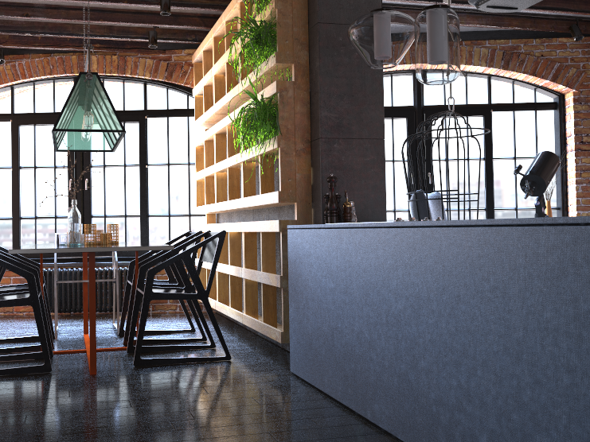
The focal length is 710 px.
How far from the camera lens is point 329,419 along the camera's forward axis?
306 cm

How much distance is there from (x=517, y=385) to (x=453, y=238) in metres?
0.52

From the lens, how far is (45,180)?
4186 cm

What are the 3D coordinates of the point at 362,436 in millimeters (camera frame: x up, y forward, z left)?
(-848, 2804, -264)

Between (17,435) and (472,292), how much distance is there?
1.90 meters

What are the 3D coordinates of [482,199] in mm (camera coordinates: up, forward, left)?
(1292, 43740, -11396)

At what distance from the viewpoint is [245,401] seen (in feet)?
11.0

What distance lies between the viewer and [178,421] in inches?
119

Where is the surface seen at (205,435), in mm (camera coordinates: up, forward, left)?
(-860, 2825, 361)

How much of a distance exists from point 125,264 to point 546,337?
18.1 ft

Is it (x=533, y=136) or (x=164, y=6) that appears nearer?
(x=164, y=6)

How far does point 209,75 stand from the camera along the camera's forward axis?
239 inches

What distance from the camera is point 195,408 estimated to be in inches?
128

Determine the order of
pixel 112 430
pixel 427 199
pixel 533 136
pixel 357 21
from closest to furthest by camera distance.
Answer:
pixel 112 430
pixel 357 21
pixel 427 199
pixel 533 136

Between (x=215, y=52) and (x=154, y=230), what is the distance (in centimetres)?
3875

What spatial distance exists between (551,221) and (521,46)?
5.68 m

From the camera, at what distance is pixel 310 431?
2.88 m

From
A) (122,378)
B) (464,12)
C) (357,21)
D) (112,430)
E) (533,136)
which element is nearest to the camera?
(112,430)

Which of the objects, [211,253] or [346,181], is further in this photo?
[211,253]

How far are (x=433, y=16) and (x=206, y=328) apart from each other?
2696 mm

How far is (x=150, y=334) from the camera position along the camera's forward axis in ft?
18.1

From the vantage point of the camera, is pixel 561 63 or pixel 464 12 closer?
pixel 464 12

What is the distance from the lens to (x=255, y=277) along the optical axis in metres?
4.67
